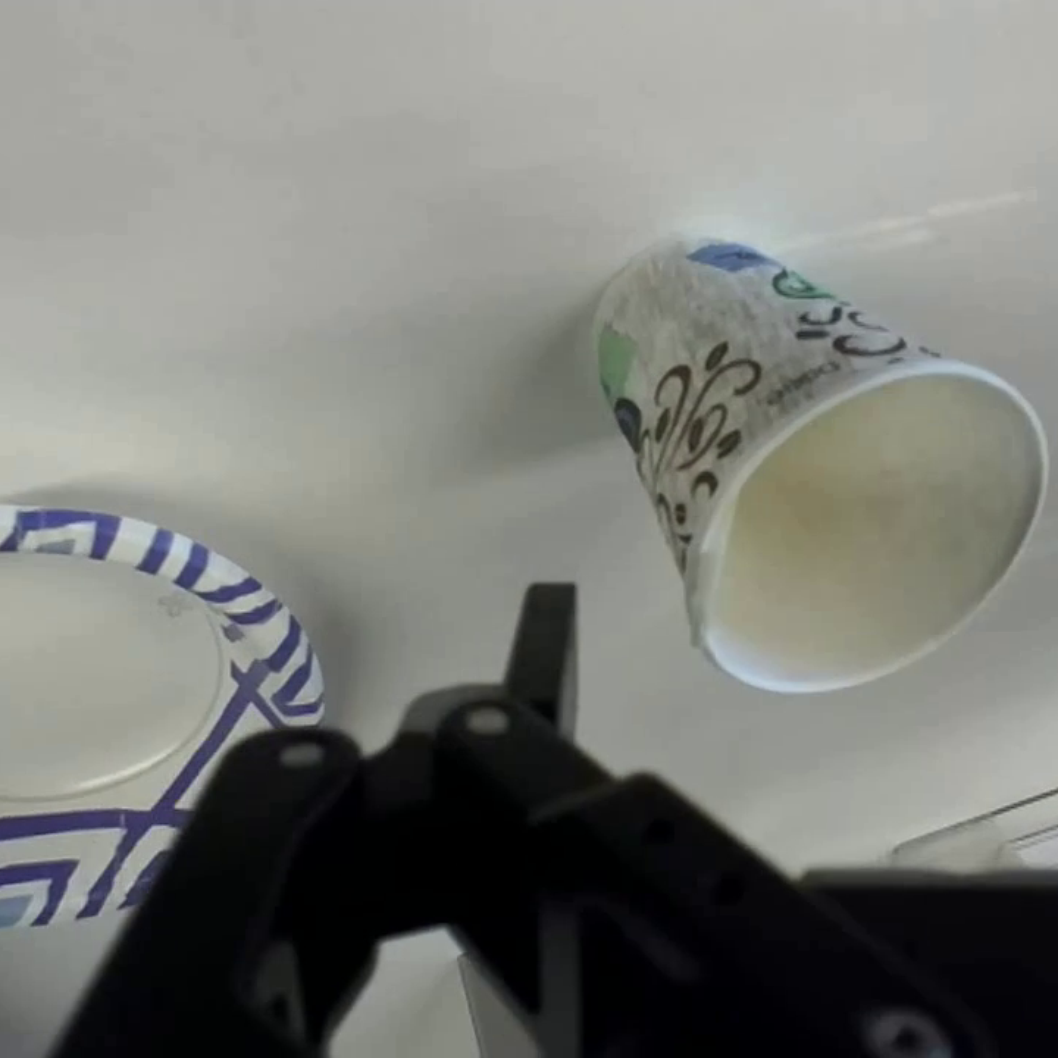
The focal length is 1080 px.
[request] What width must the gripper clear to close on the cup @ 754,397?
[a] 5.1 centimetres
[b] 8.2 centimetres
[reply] b
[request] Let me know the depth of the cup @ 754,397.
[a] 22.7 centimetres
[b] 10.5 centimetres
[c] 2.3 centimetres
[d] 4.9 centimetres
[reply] a
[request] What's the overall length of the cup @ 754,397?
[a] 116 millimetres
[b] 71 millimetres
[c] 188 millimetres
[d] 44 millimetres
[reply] a
